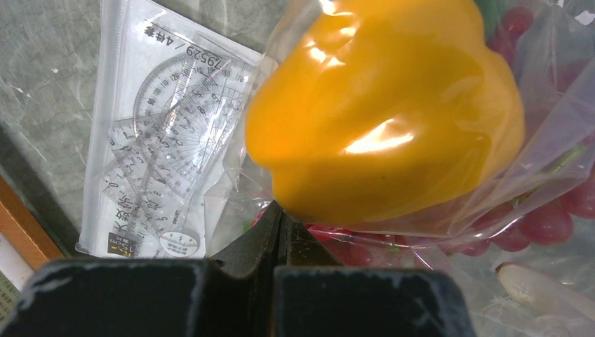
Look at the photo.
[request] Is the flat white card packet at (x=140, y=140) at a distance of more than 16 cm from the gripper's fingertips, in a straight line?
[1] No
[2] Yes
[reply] [1]
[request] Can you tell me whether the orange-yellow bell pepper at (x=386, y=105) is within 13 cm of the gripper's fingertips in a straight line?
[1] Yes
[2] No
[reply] [1]
